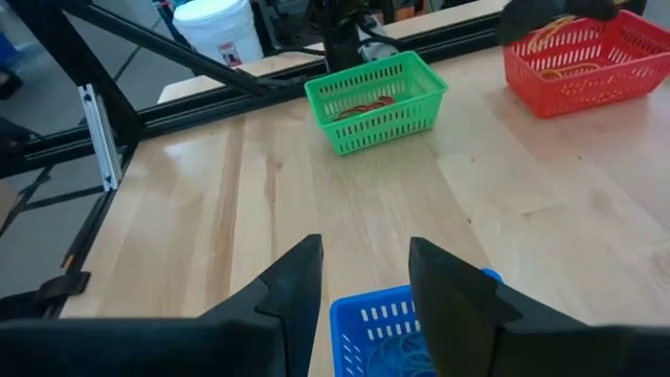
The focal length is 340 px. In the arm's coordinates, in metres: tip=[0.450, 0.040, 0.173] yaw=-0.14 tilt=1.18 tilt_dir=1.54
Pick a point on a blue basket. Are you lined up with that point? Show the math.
Blue basket: pixel (373, 317)
Where the gripper would land, going straight down: below the picture
Offset right in the picture ≈ -0.021 m
Offset up in the picture ≈ 0.043 m
Picture right, in the arm's axes = (cos(yaw), sin(yaw)) = (cos(-0.14), sin(-0.14)) = (0.990, -0.140)
Picture up, in the arm's axes = (-sin(yaw), cos(yaw)) = (0.140, 0.990)
Move = offset right · picture right + offset up · picture up = -0.021 · (0.990, -0.140) + 0.043 · (0.140, 0.990) = (-0.015, 0.046) m
New position = tip + move = (0.450, 0.040) + (-0.015, 0.046) = (0.435, 0.086) m
Distance to move = √((-0.015)² + 0.046²) = 0.048 m
Lined up (within 0.02 m)? 0.048 ≥ 0.02, so no
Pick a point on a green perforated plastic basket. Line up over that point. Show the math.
Green perforated plastic basket: pixel (399, 76)
Where the gripper would land, going straight down: below the picture
Offset right in the picture ≈ 0.040 m
Offset up in the picture ≈ 0.373 m
Picture right, in the arm's axes = (cos(yaw), sin(yaw)) = (cos(-0.14), sin(-0.14)) = (0.990, -0.140)
Picture up, in the arm's axes = (-sin(yaw), cos(yaw)) = (0.140, 0.990)
Move = offset right · picture right + offset up · picture up = 0.040 · (0.990, -0.140) + 0.373 · (0.140, 0.990) = (0.092, 0.364) m
New position = tip + move = (0.450, 0.040) + (0.092, 0.364) = (0.542, 0.404) m
Distance to move = √(0.092² + 0.364²) = 0.375 m
Lined up to begin with (within 0.02 m)? 0.375 ≥ 0.02, so no
